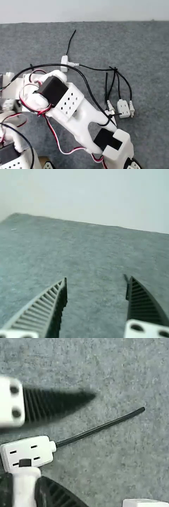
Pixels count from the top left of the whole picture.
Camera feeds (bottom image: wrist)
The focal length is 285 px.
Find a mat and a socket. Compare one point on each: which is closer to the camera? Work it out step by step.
Mat: pixel (166, 361), depth: about 35.6 cm
Socket: pixel (27, 452), depth: about 27.9 cm
Depths: 27.9 < 35.6
Closer: socket
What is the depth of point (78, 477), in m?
0.32
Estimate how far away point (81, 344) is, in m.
0.32
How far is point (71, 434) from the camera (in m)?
0.31
